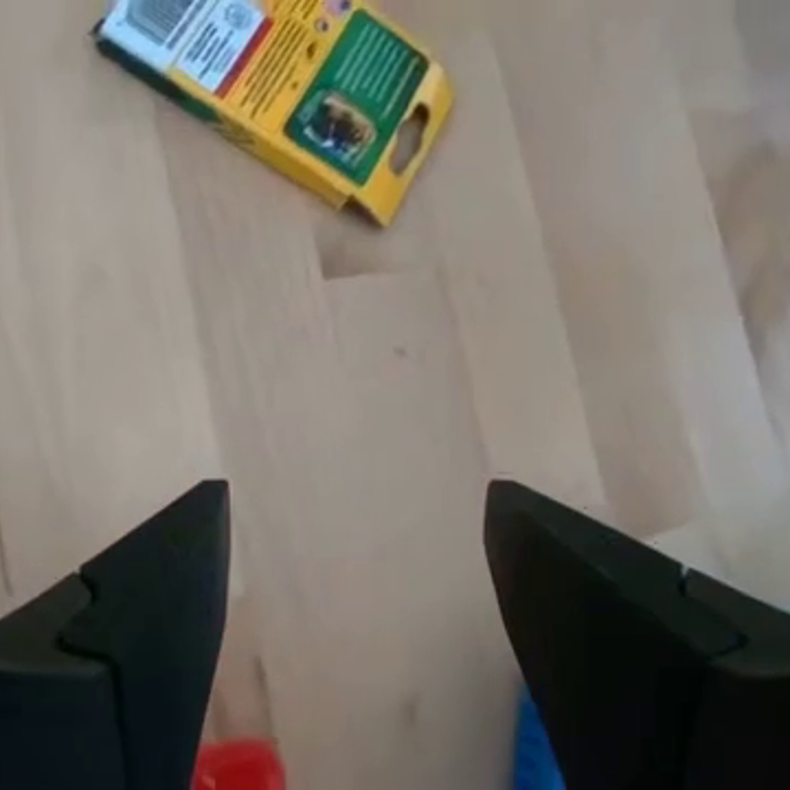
(1) Determine the lateral and vertical displacement of the end effector required to align it with the yellow card pack @ <295, 73> in the end effector's frame. Give it in centimeters. No need to be exact. Format: JSON Use signs: + is left and down.
Solution: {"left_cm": 1, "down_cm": -7}
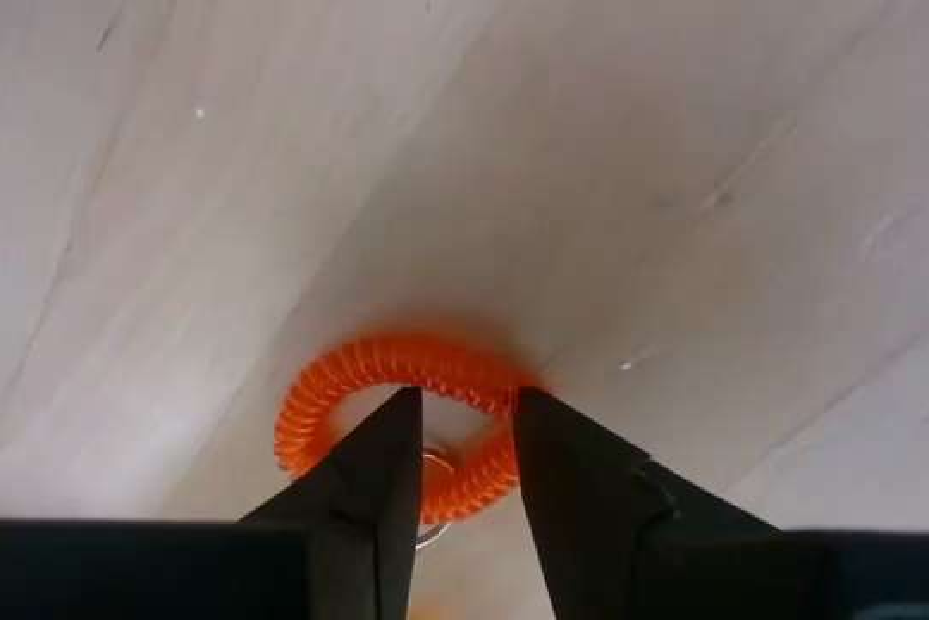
(2) Determine the lateral and vertical displacement of the end effector required to align it with the orange coil @ <420, 360> in the end effector's frame. Give it in centimeters. No need to be exact. Format: JSON Use signs: + is left and down.
Solution: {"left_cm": 1, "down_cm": -1}
